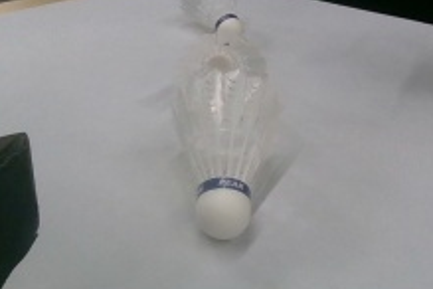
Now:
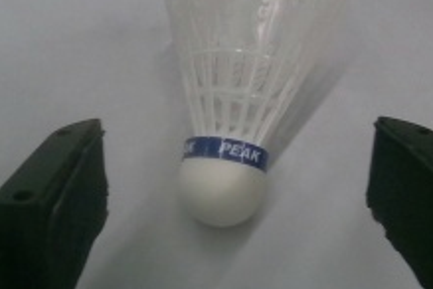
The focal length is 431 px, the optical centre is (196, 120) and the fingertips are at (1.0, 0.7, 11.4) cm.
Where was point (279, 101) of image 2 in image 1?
[251, 157]
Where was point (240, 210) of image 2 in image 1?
[238, 221]
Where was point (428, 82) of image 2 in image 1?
[352, 159]
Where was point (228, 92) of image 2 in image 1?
[218, 153]
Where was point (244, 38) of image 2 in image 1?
[223, 123]
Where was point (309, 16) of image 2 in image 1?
[258, 109]
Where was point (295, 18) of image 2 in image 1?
[250, 110]
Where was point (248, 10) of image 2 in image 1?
[223, 110]
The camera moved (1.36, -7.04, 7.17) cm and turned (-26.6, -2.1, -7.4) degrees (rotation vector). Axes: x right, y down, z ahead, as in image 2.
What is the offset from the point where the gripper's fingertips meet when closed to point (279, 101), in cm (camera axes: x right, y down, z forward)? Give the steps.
In image 1: (251, 157)
Lens distortion: small
With the camera's turn undone = (251, 157) rotated by (26.6, 2.1, 7.4) degrees = (280, -42)
Parallax in y = -42 - 101 = -143 px
Pixels from centre = -42 - 120 = -162 px
Depth = (focal length · move down - pixels from centre · move ahead) / parallax = (431 · (-7.04) - (-162) · 7.17) / (-143) = (-3034.24 - (-1161.54)) / (-143) = -1872.7 / (-143) = 13.1 cm
Right of the camera = (x - centre x) · depth / focal length = (279 - 196) · 13.1 / 431 = 2.5 cm
Down from the camera = (y - centre y) · depth / focal length = (101 - 120) · 13.1 / 431 = -0.6 cm
From the fingertips = (right, down, depth) - fingertips = (2.5, -0.6, 13.1) - (1.0, 0.7, 11.4) = (1.5, -1.3, 1.7) cm
Between the fingers? no
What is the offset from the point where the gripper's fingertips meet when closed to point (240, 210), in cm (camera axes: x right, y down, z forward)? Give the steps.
In image 1: (238, 221)
Lens distortion: small
With the camera's turn undone = (238, 221) rotated by (26.6, 2.1, 7.4) degrees = (254, 23)
Parallax in y = 23 - 210 = -187 px
Pixels from centre = 23 - 120 = -97 px
Depth = (focal length · move down - pixels from centre · move ahead) / parallax = (431 · (-7.04) - (-97) · 7.17) / (-187) = (-3034.24 - (-695.49)) / (-187) = -2338.75 / (-187) = 12.5 cm
Right of the camera = (x - centre x) · depth / focal length = (240 - 196) · 12.5 / 431 = 1.3 cm
Down from the camera = (y - centre y) · depth / focal length = (210 - 120) · 12.5 / 431 = 2.6 cm
From the fingertips = (right, down, depth) - fingertips = (1.3, 2.6, 12.5) - (1.0, 0.7, 11.4) = (0.3, 1.9, 1.1) cm
Between the fingers? no
